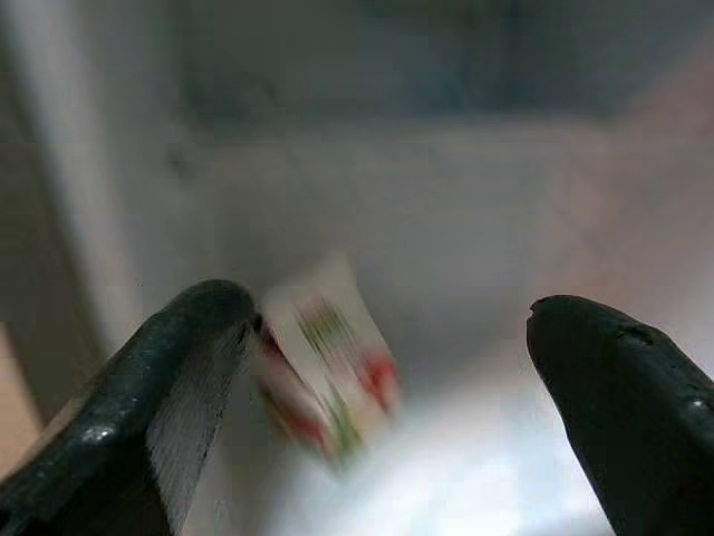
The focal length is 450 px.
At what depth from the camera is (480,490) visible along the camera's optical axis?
10.57 inches

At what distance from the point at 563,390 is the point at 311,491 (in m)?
0.220

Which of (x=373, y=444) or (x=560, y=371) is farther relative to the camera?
(x=373, y=444)

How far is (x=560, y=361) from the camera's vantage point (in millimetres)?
90

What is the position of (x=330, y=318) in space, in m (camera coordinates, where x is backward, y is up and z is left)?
(-0.290, -0.036, 0.017)

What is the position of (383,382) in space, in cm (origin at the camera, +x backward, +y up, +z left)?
(-30.2, -8.0, -1.7)

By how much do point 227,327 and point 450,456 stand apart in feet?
0.814

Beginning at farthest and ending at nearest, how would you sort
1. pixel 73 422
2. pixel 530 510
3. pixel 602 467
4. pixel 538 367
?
pixel 530 510, pixel 538 367, pixel 602 467, pixel 73 422

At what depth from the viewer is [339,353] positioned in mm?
289

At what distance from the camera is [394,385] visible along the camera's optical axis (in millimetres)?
307

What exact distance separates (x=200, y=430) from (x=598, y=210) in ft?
1.341

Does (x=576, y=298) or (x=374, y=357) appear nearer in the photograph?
(x=576, y=298)

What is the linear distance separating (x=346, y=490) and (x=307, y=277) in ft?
0.425

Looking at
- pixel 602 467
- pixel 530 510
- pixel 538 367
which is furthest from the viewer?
pixel 530 510

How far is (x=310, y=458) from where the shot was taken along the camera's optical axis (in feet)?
0.922

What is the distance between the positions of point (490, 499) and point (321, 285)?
162 mm

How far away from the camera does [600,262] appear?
41.0 centimetres

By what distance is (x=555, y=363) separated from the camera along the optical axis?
9.3cm

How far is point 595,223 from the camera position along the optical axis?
40.4 cm

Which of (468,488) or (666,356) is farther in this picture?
(468,488)

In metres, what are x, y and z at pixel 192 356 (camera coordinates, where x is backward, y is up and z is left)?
(-0.069, -0.014, 0.025)

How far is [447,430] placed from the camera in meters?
0.310

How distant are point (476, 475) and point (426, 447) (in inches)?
1.39
